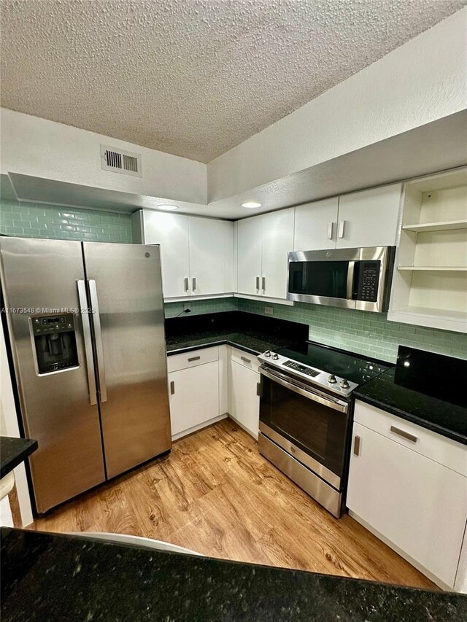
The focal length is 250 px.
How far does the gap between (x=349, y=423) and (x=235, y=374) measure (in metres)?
1.19

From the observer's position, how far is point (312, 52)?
1.04 m

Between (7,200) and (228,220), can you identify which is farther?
(228,220)

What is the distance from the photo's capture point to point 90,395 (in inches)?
69.7

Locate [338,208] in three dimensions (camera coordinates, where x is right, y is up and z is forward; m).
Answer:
(0.75, 0.73, 1.82)

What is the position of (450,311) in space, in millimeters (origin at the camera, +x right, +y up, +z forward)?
(1383, 0, 1624)

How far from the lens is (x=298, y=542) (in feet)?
5.16

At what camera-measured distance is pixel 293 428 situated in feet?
6.31

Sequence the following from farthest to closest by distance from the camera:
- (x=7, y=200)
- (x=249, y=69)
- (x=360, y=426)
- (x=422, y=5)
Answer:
(x=7, y=200)
(x=360, y=426)
(x=249, y=69)
(x=422, y=5)

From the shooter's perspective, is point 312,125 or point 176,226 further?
point 176,226

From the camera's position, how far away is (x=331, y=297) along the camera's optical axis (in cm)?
187

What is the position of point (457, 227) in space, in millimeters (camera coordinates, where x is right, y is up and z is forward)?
(1327, 498, 1513)

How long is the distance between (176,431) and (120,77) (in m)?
2.51

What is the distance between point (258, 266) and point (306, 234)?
1.98ft

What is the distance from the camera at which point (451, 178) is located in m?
1.44

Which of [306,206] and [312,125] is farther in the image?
[306,206]

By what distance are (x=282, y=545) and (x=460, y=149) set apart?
2315mm

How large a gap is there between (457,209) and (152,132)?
1952 mm

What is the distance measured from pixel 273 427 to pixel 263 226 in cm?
180

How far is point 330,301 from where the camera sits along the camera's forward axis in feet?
6.15

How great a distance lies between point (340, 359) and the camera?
2045 mm

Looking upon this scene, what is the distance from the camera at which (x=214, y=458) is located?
7.39 feet

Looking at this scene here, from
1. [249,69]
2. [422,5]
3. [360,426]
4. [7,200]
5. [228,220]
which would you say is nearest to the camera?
[422,5]
